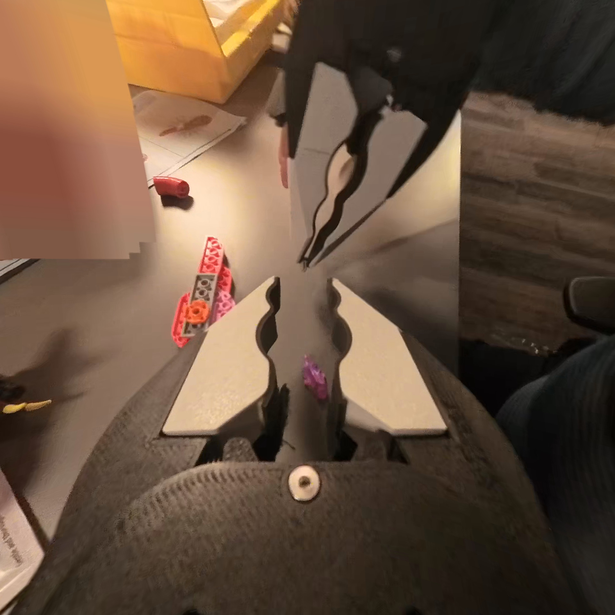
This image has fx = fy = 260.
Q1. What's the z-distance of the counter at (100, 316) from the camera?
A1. Around 7 inches

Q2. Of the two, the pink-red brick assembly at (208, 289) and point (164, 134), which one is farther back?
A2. Point (164, 134)

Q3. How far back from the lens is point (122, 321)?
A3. Around 7 inches

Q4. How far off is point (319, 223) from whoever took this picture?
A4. Around 9 inches

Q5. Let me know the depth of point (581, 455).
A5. Around 6 inches

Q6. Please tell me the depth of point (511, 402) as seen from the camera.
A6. Around 10 inches

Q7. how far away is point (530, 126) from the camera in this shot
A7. Around 69 inches

